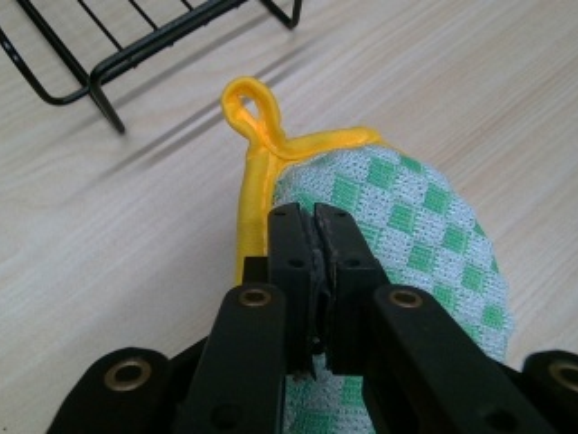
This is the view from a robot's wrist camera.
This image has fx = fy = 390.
(1) Work out whether the point at <130, 134> or the point at <91, 351> is the more distant one. Format: JSON
Solution: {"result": "point at <130, 134>"}
(2) Work out whether the round pot holder at <409, 225> or the point at <76, 131> is the more distant one. Format: JSON
Solution: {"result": "point at <76, 131>"}
(3) Work out whether the point at <210, 245> or the point at <333, 181> is the more distant one. Format: JSON
Solution: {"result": "point at <210, 245>"}
(4) Please give distance of the round pot holder at <409, 225> from the point at <76, 131>. (Unit: cm) Format: JSON
Solution: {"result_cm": 15.5}
(5) What's the z-distance of the point at <87, 310> from the camera? (Unit: cm) Format: JSON
Solution: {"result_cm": 15.7}
(6) What depth would a depth sensor at the camera report for the point at <203, 324>? (Unit: cm) Format: JSON
Solution: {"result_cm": 16.0}
